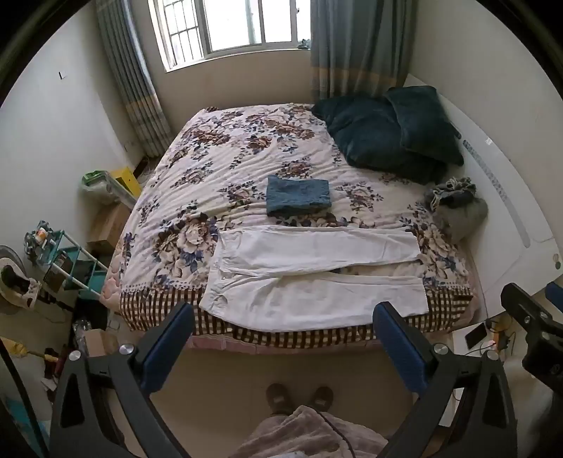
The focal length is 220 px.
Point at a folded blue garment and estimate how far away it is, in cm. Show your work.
Pixel: (298, 196)
Edges: (266, 195), (331, 201)
Size in the image = sqrt((331 - 266)**2 + (201 - 195)**2) = 65 px
Real size ~ 29.0 cm
Distance from the camera = focal length * real size / size in the image = 220 * 29.0 / 65 = 98.2 cm
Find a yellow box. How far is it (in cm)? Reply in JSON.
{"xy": [127, 180], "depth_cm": 152.9}
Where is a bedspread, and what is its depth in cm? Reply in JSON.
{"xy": [225, 166], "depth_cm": 114.2}
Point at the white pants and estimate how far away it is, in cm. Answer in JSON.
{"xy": [316, 271], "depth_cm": 78.1}
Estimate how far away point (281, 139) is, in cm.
125.8
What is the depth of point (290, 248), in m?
0.844
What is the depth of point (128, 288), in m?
0.763
